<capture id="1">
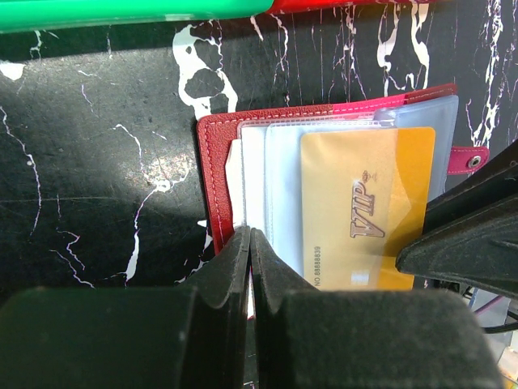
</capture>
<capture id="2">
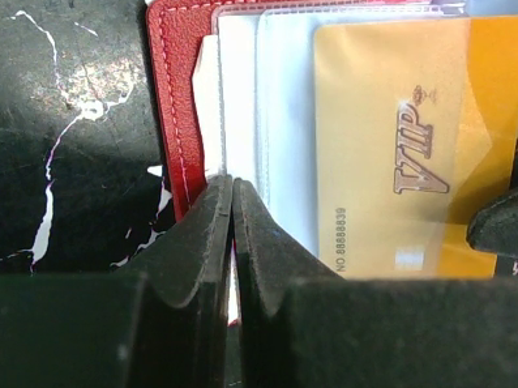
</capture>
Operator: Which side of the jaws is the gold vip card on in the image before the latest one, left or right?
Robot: Right
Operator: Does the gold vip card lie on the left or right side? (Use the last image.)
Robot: Right
